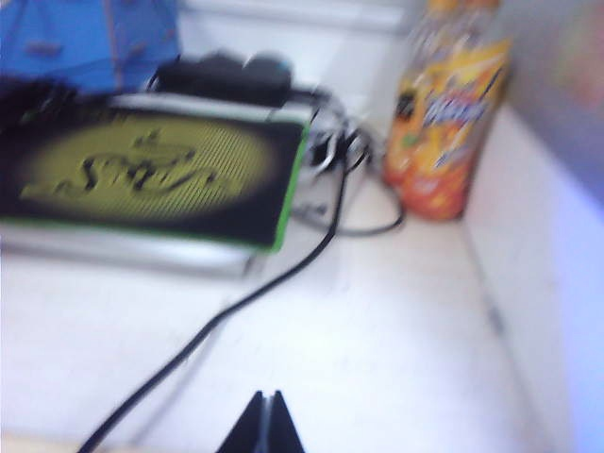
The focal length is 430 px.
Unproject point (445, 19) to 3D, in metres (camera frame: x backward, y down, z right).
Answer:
(-0.400, -0.191, 0.128)

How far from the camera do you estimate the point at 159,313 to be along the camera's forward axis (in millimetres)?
314

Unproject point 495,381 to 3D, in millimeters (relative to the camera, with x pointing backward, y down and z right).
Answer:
(-291, 106, 127)

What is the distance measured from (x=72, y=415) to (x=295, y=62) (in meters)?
0.56

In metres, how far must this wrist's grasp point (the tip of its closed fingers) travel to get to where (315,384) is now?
0.19

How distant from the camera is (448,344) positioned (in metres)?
0.31

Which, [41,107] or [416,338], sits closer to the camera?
[416,338]

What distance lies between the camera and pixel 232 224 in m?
0.31

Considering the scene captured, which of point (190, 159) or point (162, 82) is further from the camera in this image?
point (162, 82)

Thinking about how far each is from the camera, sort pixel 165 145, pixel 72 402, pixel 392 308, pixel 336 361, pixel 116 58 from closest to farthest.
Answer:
pixel 72 402, pixel 336 361, pixel 392 308, pixel 165 145, pixel 116 58

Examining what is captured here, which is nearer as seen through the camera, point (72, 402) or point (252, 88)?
point (72, 402)

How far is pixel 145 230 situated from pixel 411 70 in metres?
0.31

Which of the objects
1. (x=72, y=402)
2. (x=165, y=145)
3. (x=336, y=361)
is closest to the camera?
(x=72, y=402)

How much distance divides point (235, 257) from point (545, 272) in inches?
8.19

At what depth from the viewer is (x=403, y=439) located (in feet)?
0.82

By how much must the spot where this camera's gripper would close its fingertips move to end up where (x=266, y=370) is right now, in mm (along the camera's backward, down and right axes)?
(-186, 58, -18)

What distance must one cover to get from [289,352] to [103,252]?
16.3cm

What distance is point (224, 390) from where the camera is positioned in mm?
267

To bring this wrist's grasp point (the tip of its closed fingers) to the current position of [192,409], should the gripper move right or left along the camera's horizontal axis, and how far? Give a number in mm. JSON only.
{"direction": "left", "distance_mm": 59}

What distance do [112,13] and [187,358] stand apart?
0.39 metres

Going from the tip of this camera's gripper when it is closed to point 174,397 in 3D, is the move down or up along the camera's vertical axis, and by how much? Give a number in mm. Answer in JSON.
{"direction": "down", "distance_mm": 67}

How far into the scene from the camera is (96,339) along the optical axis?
0.954 ft

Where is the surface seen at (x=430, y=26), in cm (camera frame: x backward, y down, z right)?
(-41.9, -19.3, 12.0)

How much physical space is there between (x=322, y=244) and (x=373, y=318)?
94 mm

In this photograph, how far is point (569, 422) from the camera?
0.780ft

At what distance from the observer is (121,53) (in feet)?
1.62

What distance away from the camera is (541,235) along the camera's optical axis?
29.5 cm
